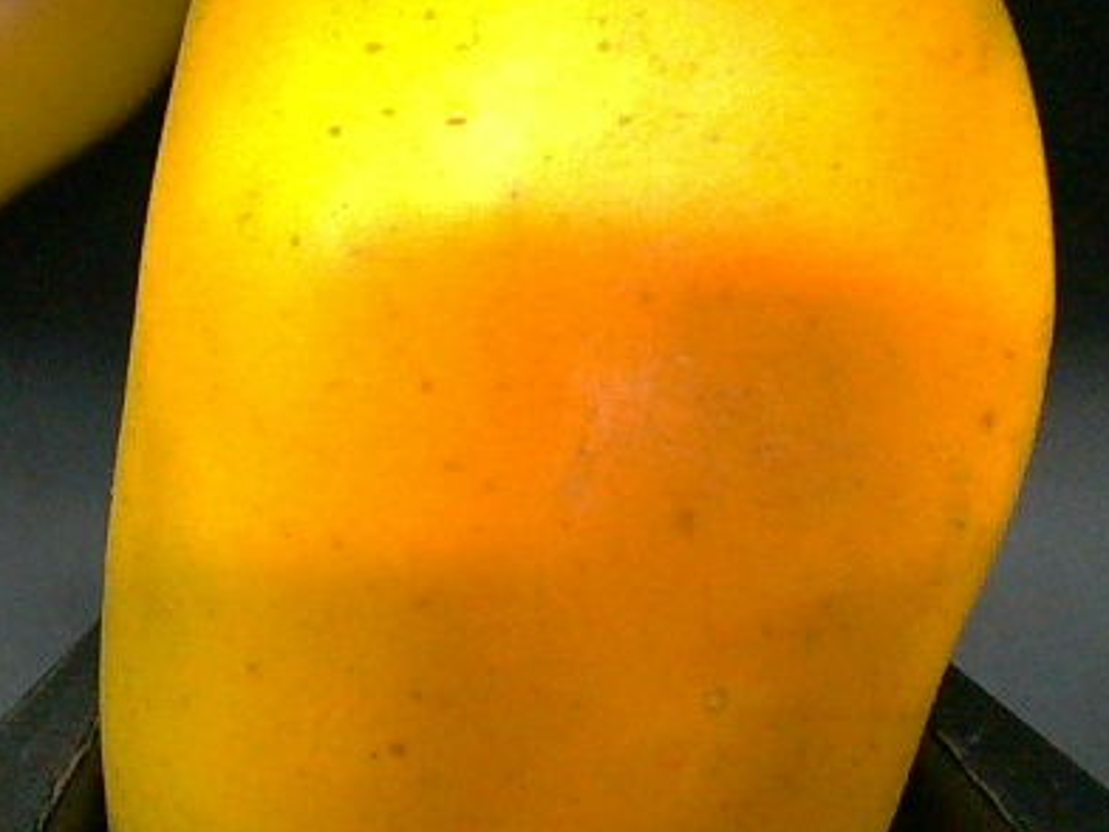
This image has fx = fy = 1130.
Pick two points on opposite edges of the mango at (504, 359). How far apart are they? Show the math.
Physical size ~ 5.5 cm
Endpoints: (131, 359), (1045, 359)
Apparent size = 1045 - 131 = 914 px
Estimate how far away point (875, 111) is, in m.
0.061
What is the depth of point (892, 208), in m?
0.062
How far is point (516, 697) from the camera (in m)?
0.061
